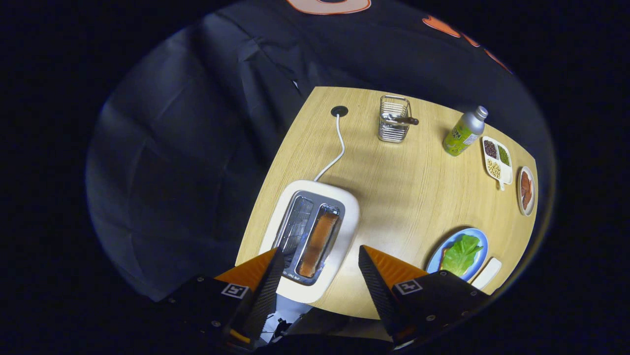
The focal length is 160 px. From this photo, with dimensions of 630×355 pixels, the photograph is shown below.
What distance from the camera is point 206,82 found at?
0.417 m

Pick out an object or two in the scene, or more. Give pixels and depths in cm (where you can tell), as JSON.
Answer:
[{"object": "blue plate", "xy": [480, 237]}, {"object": "white toaster", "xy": [310, 237], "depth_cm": 21.6}, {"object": "leafy greens", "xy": [462, 254]}, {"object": "divided dish", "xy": [497, 159]}, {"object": "table", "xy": [393, 196], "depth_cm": 36.9}, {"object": "green bottle", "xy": [464, 132]}]

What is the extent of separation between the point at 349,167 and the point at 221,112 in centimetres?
62.7

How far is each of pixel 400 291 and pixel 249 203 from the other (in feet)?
2.780

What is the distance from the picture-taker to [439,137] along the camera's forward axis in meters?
0.368

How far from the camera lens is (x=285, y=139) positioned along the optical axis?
1.738ft

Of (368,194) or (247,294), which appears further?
(368,194)

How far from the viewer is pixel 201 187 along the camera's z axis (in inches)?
20.65

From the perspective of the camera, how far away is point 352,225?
21.0 cm

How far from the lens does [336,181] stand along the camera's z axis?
0.427m

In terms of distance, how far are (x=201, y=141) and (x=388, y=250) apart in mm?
763

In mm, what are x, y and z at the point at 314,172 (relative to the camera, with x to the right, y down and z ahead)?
(-14, -36, 454)

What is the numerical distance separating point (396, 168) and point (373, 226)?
0.179 m

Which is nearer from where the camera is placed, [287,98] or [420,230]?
[420,230]

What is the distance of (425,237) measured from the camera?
310 mm

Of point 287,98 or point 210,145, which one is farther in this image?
point 287,98

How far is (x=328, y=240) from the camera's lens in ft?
0.679

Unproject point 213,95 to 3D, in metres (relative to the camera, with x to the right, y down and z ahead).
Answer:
(-0.460, -0.442, 0.487)
